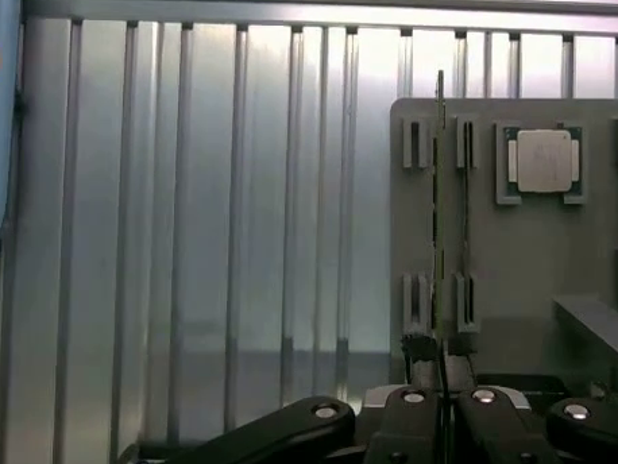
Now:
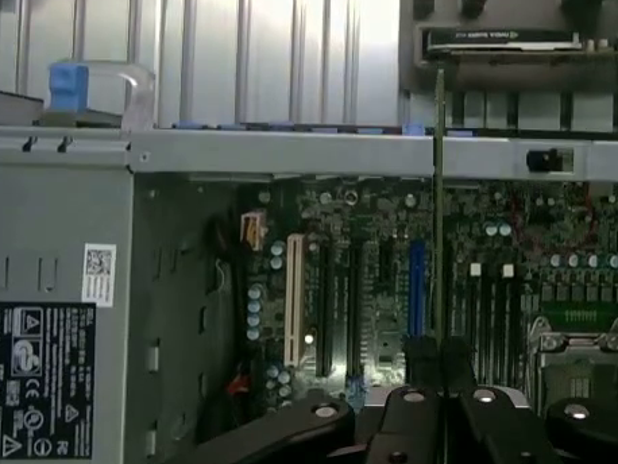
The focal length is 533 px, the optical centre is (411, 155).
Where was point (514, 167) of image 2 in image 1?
out of view
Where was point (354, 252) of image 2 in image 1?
out of view
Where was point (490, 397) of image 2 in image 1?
on the gripper
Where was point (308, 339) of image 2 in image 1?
out of view
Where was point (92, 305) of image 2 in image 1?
out of view
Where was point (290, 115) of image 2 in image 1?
hidden
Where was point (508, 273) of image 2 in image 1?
out of view
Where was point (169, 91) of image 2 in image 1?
[156, 405]
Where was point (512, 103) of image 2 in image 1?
hidden
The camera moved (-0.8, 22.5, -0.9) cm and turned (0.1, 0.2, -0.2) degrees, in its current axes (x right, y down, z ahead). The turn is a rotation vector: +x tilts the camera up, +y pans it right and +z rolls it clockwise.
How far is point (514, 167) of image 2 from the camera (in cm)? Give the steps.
Same point in image 1: out of view, so can't triangulate
Estimated depth ≈ 22.1 cm
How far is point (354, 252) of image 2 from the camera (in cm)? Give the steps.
Same point in image 1: out of view, so can't triangulate
Estimated depth ≈ 36.3 cm
